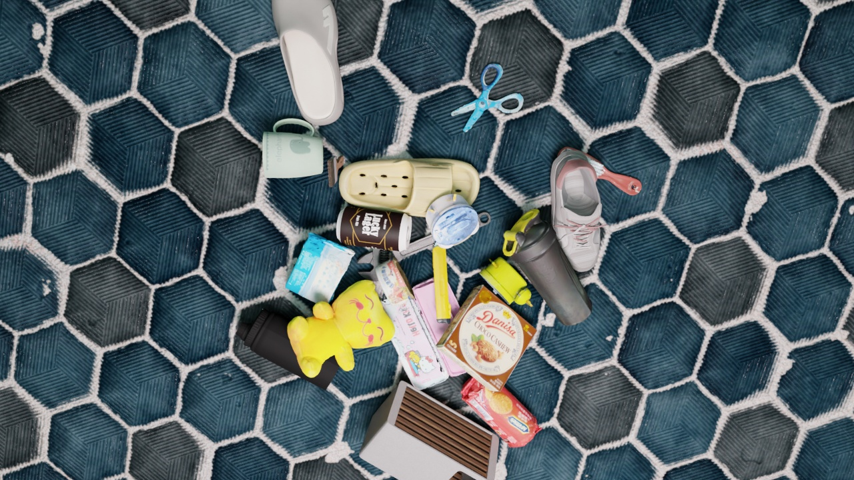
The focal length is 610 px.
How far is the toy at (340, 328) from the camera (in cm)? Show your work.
Edge pixels: (296, 358), (386, 311)
Physical size across the line of sight ~ 18.6 cm
Size in the image = sqrt((386 - 296)**2 + (358 - 311)**2) = 102 px
Depth = focal length * physical size / size in the image = 610 * 18.6 / 102 = 111.2 cm
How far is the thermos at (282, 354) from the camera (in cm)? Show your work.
Edge pixels: (241, 322), (332, 379)
Physical size across the line of sight ~ 20.5 cm
Size in the image = sqrt((332 - 241)**2 + (379 - 322)**2) = 107 px
Depth = focal length * physical size / size in the image = 610 * 20.5 / 107 = 116.9 cm
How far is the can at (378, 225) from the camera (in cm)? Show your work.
Edge pixels: (336, 223), (410, 234)
Physical size across the line of sight ~ 13.8 cm
Size in the image = sqrt((410 - 336)**2 + (234 - 223)**2) = 75 px
Depth = focal length * physical size / size in the image = 610 * 13.8 / 75 = 112.2 cm
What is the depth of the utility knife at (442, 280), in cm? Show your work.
Edge pixels: (438, 246), (444, 323)
Physical size across the line of sight ~ 14.6 cm
Size in the image = sqrt((444 - 438)**2 + (323 - 246)**2) = 77 px
Depth = focal length * physical size / size in the image = 610 * 14.6 / 77 = 115.7 cm
